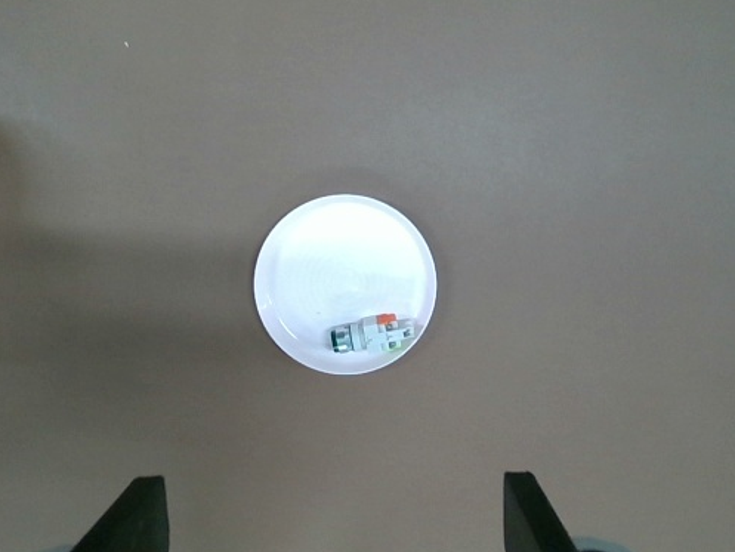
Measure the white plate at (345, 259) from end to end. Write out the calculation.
Actual span ~ 18.4 cm
Edges: (255, 284), (435, 284)
Span in the image = 435 - 255 = 180 px
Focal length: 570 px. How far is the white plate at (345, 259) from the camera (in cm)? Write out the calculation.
Distance from the camera = focal length * actual span / span in the image = 570 * 18.4 / 180 = 58.3 cm
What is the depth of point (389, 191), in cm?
58.3
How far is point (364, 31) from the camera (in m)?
0.56
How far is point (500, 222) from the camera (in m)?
0.59
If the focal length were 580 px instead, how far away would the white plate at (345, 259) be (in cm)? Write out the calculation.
Distance from the camera = focal length * actual span / span in the image = 580 * 18.4 / 180 = 59.3 cm
